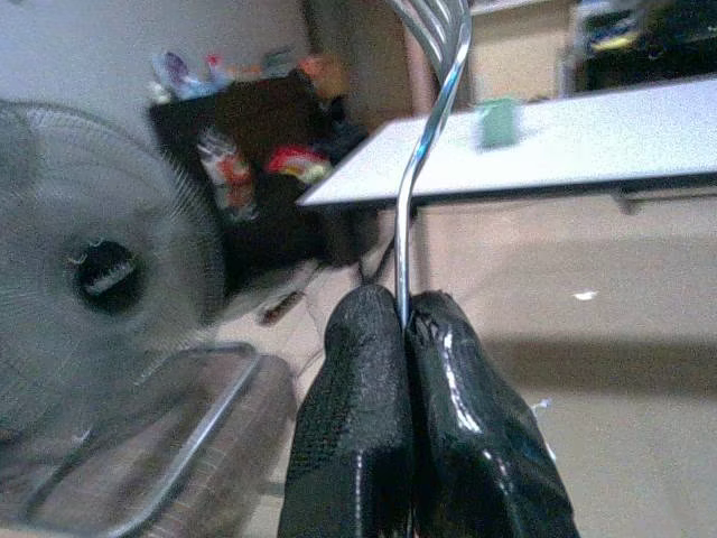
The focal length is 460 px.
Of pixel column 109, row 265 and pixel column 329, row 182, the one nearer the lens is pixel column 109, row 265.
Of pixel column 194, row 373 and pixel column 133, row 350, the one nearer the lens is pixel column 133, row 350.
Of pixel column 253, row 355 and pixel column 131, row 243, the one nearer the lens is pixel column 131, row 243.
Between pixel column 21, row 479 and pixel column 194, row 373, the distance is 273 mm.
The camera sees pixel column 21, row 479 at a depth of 670 mm.
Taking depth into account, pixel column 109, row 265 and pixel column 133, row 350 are 125 mm apart.
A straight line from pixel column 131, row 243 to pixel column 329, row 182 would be 344 mm long.
